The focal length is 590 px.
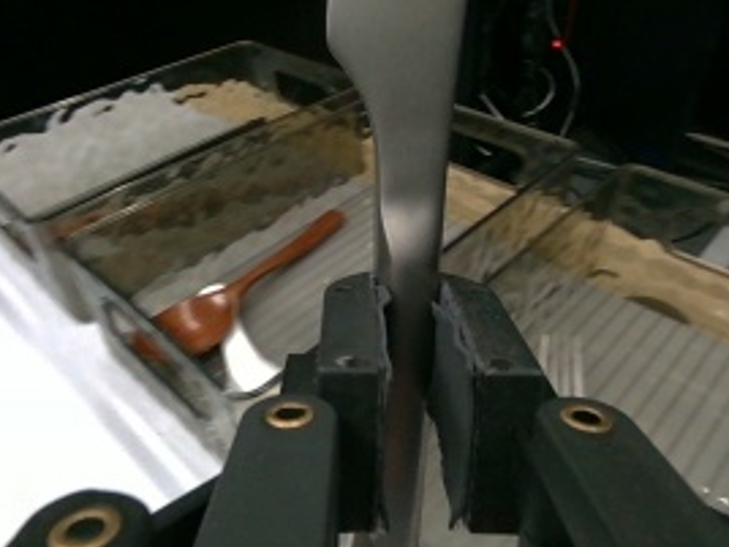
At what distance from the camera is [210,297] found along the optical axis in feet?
1.13

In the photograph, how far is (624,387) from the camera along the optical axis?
1.009 feet

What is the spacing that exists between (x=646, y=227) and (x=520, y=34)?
141.6 centimetres

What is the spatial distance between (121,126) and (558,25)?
4.533 feet

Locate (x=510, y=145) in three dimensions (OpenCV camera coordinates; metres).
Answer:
(0.095, -0.084, 0.391)

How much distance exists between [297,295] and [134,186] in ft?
0.38

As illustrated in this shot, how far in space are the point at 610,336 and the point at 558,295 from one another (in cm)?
3.6

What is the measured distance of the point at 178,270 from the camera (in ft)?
1.26

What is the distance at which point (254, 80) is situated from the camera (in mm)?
546

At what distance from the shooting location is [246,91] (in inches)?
21.71

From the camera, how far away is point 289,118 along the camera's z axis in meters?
0.40

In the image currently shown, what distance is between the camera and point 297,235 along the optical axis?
16.52 inches

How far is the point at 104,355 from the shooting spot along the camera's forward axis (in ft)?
1.11

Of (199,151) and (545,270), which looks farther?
(199,151)

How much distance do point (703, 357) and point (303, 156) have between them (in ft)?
0.92

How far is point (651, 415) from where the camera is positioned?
0.29 m

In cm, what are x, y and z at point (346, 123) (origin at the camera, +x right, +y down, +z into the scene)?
(-1.3, -11.1, 43.8)

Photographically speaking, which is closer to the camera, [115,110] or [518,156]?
[518,156]

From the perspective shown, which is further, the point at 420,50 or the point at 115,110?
the point at 115,110

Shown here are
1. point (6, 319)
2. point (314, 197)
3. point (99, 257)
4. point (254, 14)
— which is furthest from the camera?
point (254, 14)

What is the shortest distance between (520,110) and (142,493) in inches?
63.77

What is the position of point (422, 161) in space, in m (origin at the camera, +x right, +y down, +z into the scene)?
(0.008, -0.016, 0.086)

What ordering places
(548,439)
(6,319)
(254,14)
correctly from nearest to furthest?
(548,439) → (6,319) → (254,14)
